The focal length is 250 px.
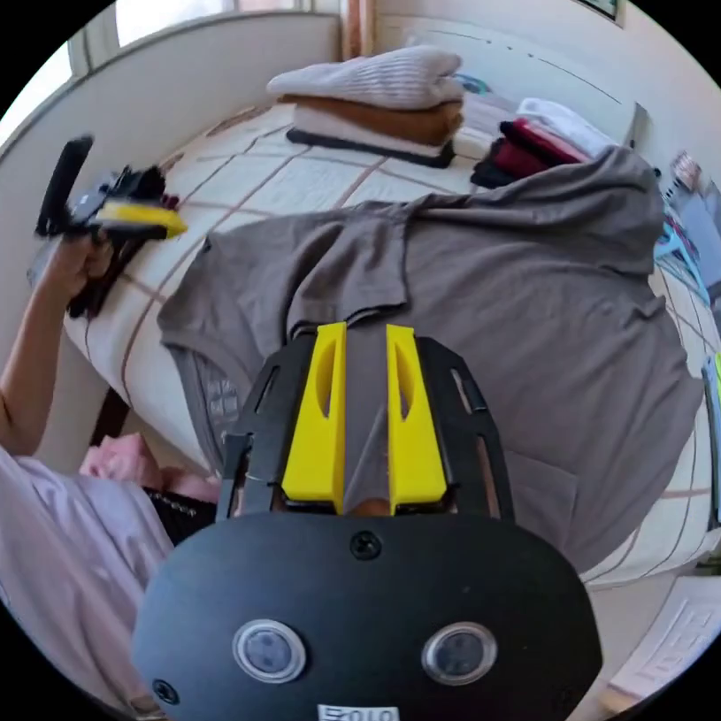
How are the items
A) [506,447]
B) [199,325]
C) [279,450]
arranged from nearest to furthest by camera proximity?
[279,450], [506,447], [199,325]

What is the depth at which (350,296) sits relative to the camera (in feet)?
0.828

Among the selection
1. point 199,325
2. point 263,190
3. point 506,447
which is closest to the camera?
point 506,447

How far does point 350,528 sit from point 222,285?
0.985 ft

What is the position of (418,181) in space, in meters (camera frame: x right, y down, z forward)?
(0.096, -0.304, 0.350)

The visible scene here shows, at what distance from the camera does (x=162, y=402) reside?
0.243 meters

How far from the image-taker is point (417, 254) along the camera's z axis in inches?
10.97

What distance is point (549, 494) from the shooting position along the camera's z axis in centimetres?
17.4

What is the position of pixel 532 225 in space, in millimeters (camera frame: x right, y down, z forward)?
(251, -201, 279)

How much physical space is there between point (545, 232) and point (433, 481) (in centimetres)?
40.8

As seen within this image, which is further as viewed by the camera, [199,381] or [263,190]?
[263,190]

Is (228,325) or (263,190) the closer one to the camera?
(228,325)

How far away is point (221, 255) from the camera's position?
0.278 m

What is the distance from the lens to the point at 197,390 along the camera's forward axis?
227 mm

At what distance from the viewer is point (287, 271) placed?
259 mm

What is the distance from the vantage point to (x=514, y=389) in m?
0.210

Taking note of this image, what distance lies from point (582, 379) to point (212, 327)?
0.417 m

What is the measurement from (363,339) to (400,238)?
0.151 metres

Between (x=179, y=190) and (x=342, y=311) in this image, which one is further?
(x=179, y=190)

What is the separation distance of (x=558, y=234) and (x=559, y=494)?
359 millimetres

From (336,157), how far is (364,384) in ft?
1.491

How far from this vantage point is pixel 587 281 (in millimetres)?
265

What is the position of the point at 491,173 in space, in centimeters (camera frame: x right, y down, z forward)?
(22.8, -33.1, 32.5)
